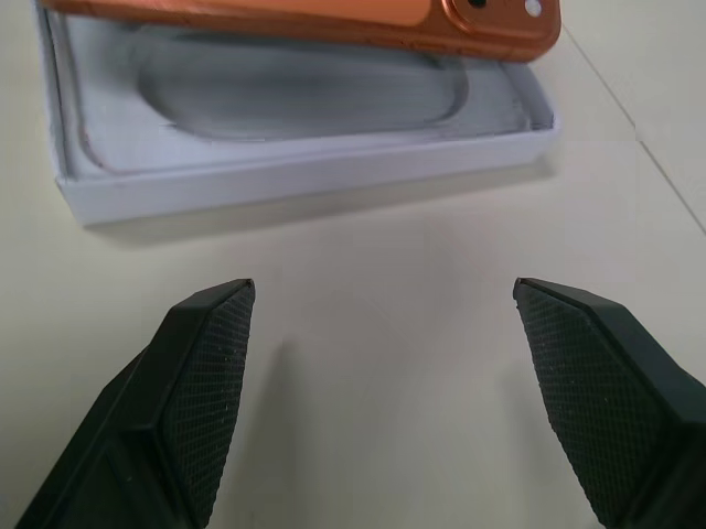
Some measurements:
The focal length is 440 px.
Between pixel (x=585, y=430) and pixel (x=158, y=185), the one lying at greater depth is pixel (x=158, y=185).
Between pixel (x=225, y=175) and pixel (x=419, y=117), the one lying at greater depth is pixel (x=419, y=117).
Between pixel (x=290, y=349) and pixel (x=214, y=136), the one lying at greater depth is pixel (x=214, y=136).
Pixel (x=393, y=423) has a depth from the camera of 123 millimeters.
Measured point to point, pixel (x=214, y=136) and pixel (x=419, y=117) are 85 millimeters apart.
